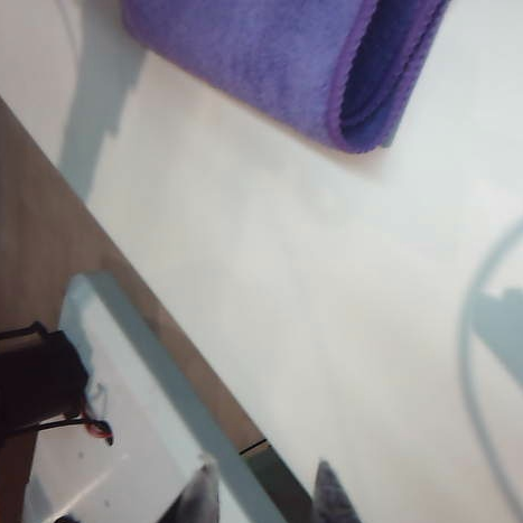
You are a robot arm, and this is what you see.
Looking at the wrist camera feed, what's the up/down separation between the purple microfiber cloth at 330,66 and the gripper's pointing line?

Up by 53 mm

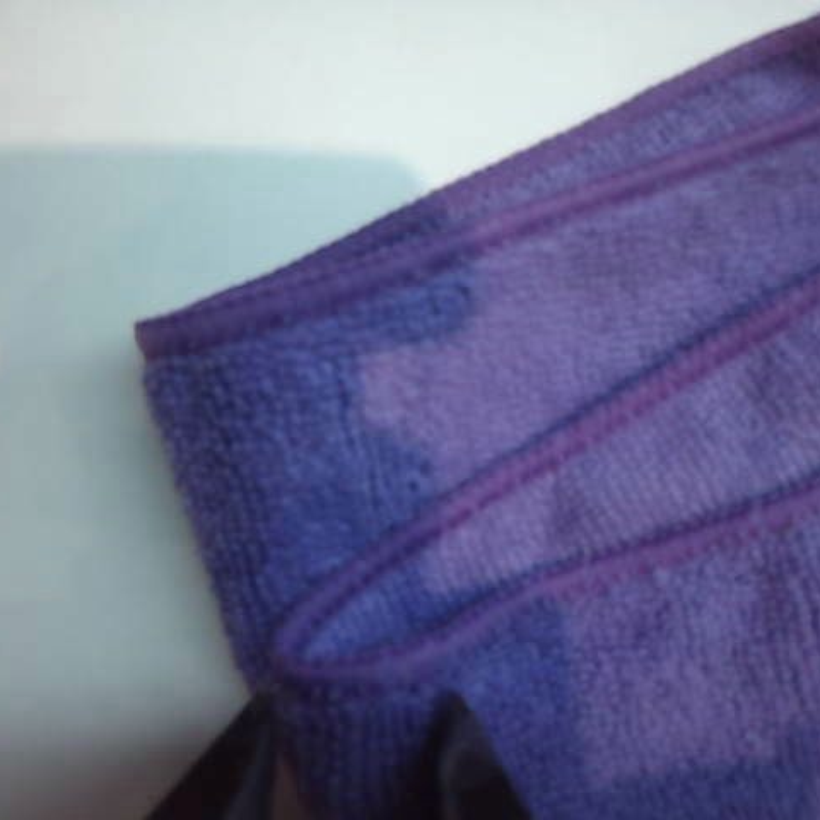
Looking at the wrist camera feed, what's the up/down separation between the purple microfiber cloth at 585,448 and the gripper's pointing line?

Up by 16 mm

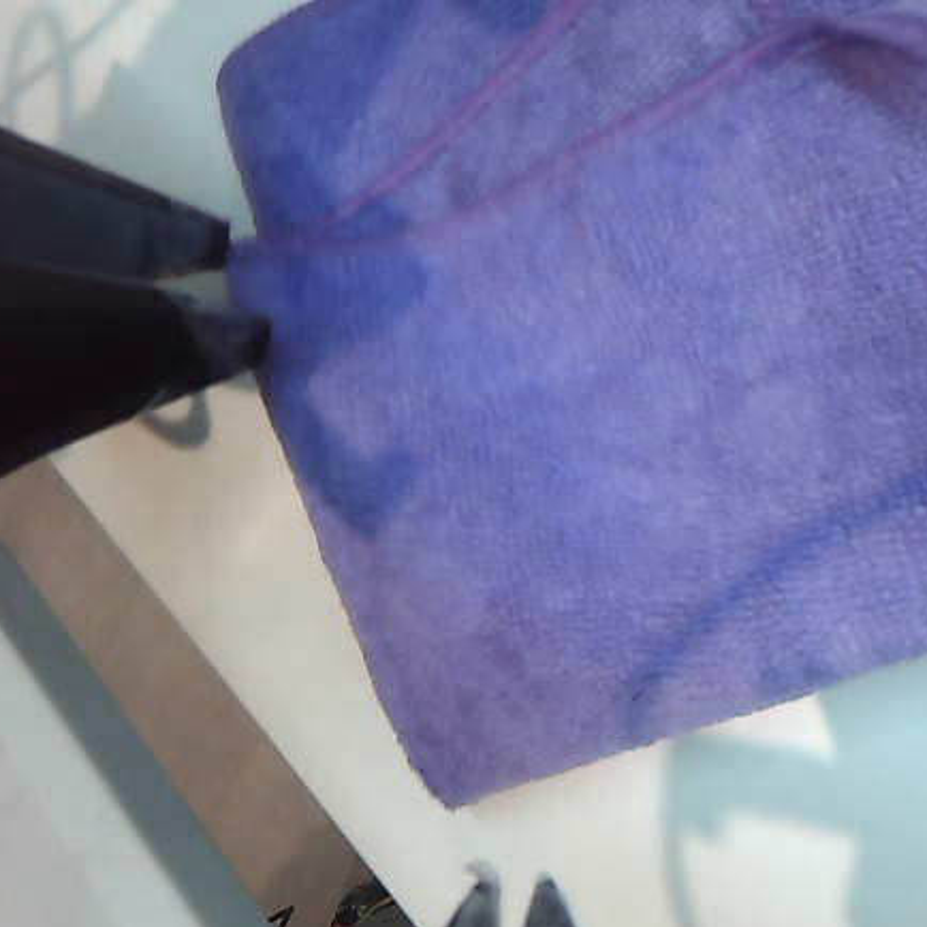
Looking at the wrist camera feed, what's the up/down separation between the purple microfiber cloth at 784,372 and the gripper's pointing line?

Up by 15 mm

